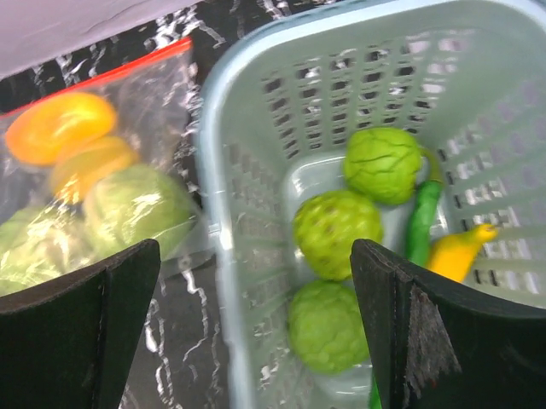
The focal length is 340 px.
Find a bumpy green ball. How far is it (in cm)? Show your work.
Location: (381, 165)
Edges: (346, 155), (417, 172)
Apparent span = √((417 - 346)² + (172 - 155)²) = 73 px
Actual span ≈ 5.9 cm
Depth = focal length × actual span / apparent span = 340 × 5.9 / 73 = 27.5 cm
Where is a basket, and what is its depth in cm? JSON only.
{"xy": [450, 72], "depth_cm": 22.0}
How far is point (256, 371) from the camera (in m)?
0.178
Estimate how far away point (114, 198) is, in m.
0.284
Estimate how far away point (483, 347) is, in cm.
6.1
